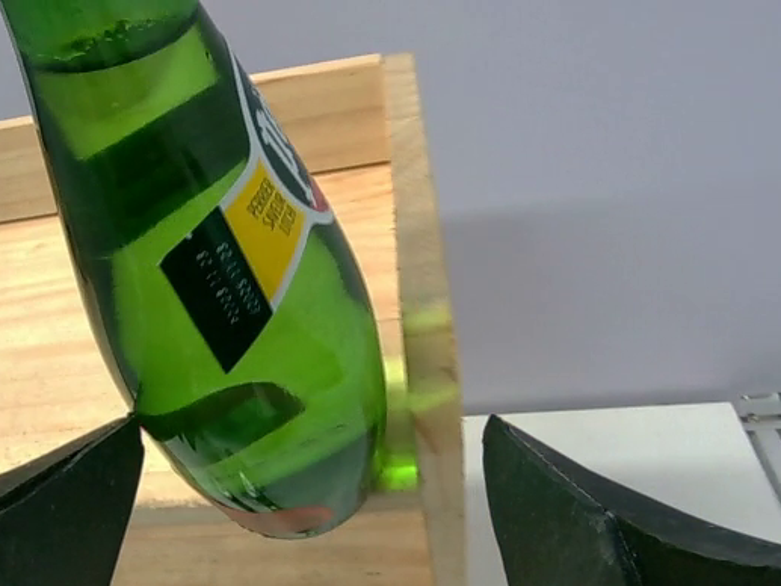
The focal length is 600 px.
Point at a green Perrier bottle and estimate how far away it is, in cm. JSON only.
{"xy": [222, 287], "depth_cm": 11.0}
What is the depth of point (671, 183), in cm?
46.5
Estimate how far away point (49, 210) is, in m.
0.34
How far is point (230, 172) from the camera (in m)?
0.10
